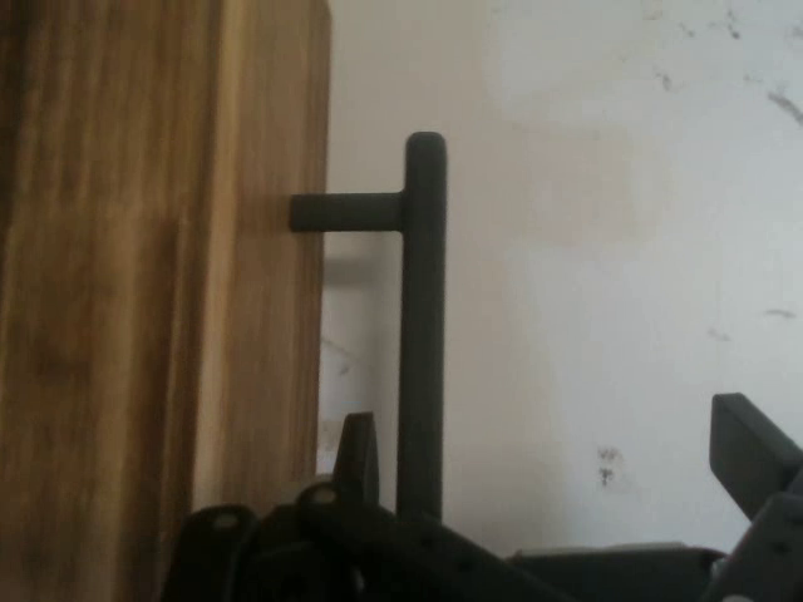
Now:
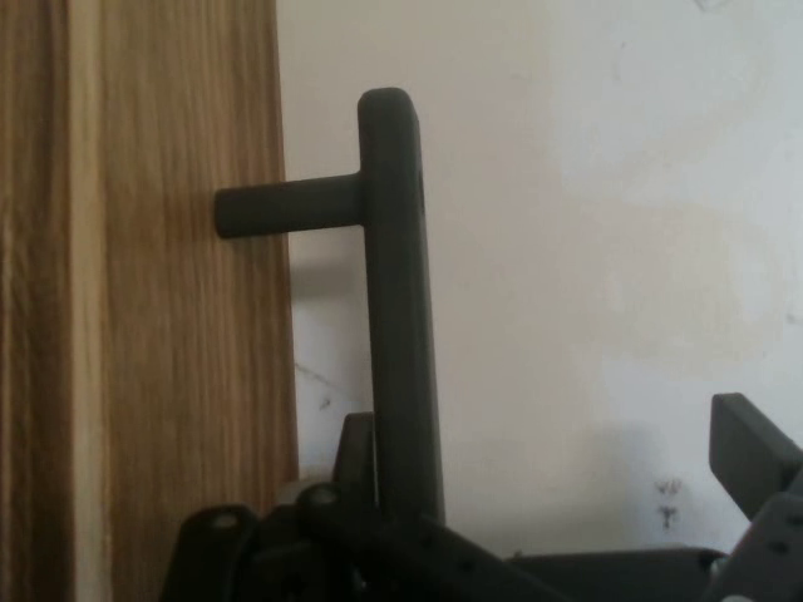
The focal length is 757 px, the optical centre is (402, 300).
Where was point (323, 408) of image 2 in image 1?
[341, 374]
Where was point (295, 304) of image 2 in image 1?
[326, 288]
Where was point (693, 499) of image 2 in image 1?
[625, 464]
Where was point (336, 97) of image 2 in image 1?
[372, 126]
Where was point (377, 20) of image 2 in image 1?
[410, 68]
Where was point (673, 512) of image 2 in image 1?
[609, 473]
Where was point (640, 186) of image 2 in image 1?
[606, 221]
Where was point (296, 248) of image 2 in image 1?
[330, 244]
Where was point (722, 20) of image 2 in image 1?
[679, 99]
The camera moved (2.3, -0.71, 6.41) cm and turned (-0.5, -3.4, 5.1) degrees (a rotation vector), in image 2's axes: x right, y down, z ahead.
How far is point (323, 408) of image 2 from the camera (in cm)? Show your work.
Same point in image 1: (341, 374)
Lens distortion: small
With the camera's turn undone = (341, 374) rotated by (0.5, 3.4, -5.1) degrees = (393, 370)
Disparity in x = 393 - 323 = 70 px
Pixels from centre = 393 - 402 = -9 px
Depth = (focal length * move right - pixels from centre * move ahead) / disparity = (757 * 2.3 - (-9) * 6.41) / 70 = (1741.1 - (-57.69)) / 70 = 1798.79 / 70 = 25.7 cm
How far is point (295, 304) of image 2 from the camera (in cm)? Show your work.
Same point in image 1: (326, 288)
Lens distortion: small
With the camera's turn undone = (326, 288) rotated by (0.5, 3.4, -5.1) degrees = (370, 286)
Disparity in x = 370 - 295 = 75 px
Pixels from centre = 370 - 402 = -32 px
Depth = (focal length * move right - pixels from centre * move ahead) / disparity = (757 * 2.3 - (-32) * 6.41) / 75 = (1741.1 - (-205.12)) / 75 = 1946.22 / 75 = 25.9 cm
